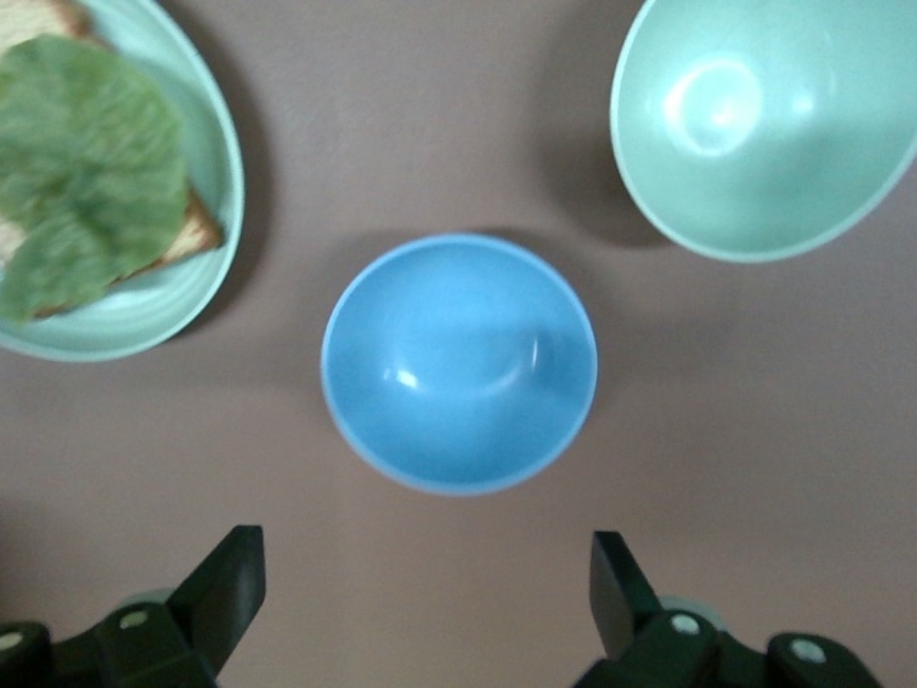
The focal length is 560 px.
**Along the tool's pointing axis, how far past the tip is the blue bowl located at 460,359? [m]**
0.158 m

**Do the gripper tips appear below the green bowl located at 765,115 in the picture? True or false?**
true

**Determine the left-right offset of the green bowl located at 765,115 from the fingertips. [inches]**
right by 6.4 in

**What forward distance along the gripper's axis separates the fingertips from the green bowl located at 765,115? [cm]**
13.0 cm

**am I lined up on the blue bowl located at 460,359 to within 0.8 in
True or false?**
false

